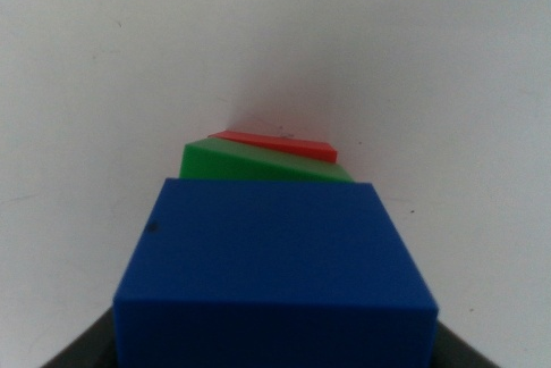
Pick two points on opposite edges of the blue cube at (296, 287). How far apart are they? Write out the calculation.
Actual span ≈ 5.4 cm
Edge pixels: (118, 287), (426, 287)
Span in pixels = 426 - 118 = 308 px
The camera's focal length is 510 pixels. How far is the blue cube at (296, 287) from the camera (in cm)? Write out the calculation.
Depth = focal length × actual span / span in pixels = 510 × 5.4 / 308 = 8.9 cm
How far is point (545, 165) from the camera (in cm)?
23.2
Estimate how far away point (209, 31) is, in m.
0.241
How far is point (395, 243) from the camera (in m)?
0.107
